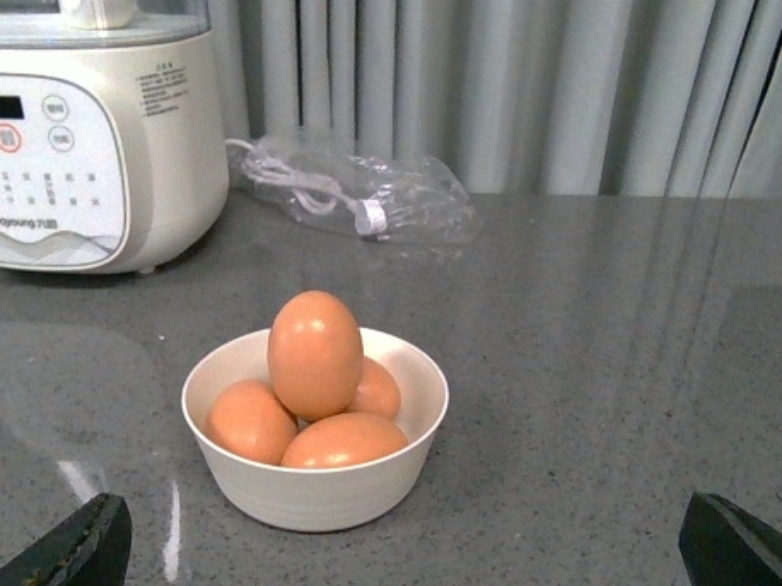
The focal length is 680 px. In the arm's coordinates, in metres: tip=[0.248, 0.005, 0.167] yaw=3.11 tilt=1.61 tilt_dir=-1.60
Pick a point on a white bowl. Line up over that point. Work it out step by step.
White bowl: pixel (318, 484)
Going straight down, the gripper lands: below the image
Offset right in the image ≈ -0.018 m
Offset up in the image ≈ 0.131 m
Image right, in the arm's axes = (cos(yaw), sin(yaw)) = (cos(3.11), sin(3.11)) = (-1.000, 0.032)
Image up, in the arm's axes = (-sin(yaw), cos(yaw)) = (-0.032, -1.000)
Move = offset right × image right + offset up × image up = -0.018 × (-1.000, 0.032) + 0.131 × (-0.032, -1.000) = (0.014, -0.132) m
Goal = tip + move = (0.248, 0.005) + (0.014, -0.132) = (0.262, -0.127) m
Distance to move = √(0.014² + (-0.132)²) = 0.133 m
Already lined up (within 0.02 m)? 0.133 ≥ 0.02, so no
